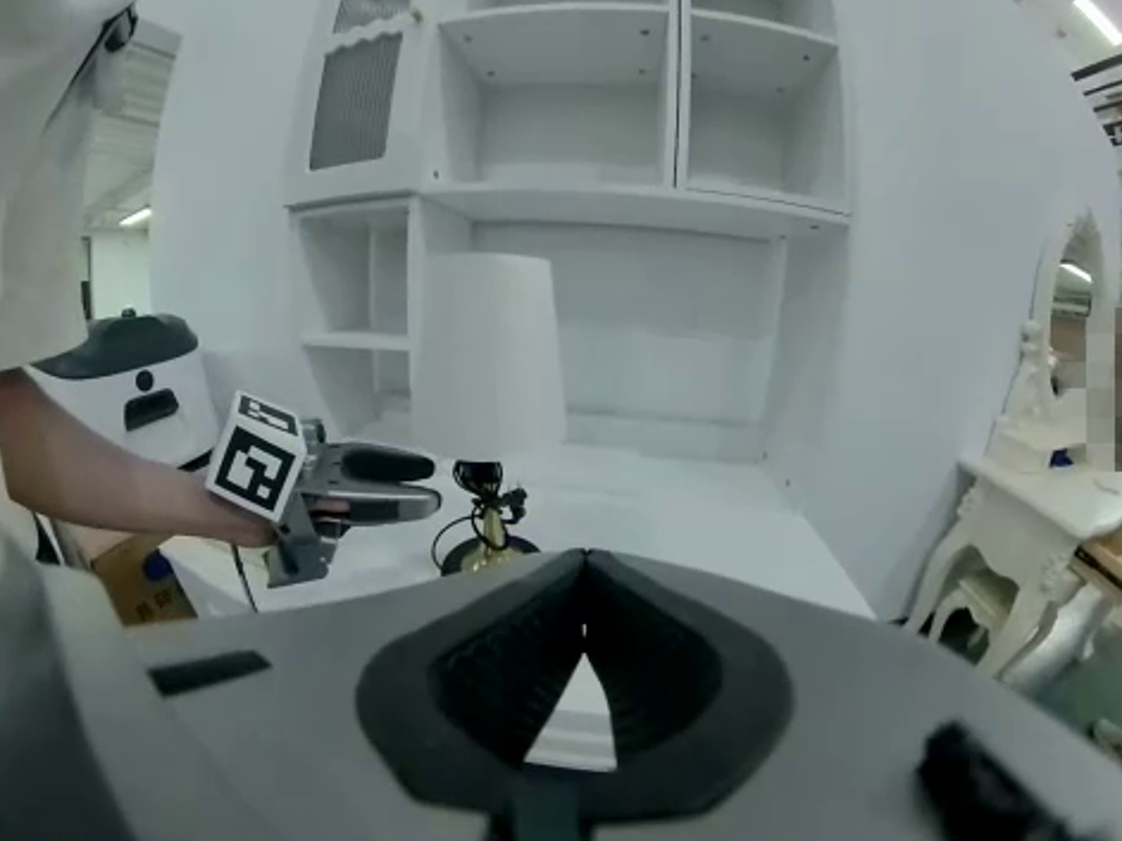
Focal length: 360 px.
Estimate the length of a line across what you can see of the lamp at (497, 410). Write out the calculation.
Actual size ≈ 13.6 cm
Endpoints: (416, 416), (563, 406)
Apparent size = sqrt((563 - 416)^2 + (416 - 406)^2) = 147 px
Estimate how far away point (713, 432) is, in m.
0.800
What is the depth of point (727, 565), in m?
0.460
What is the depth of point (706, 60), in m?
0.533
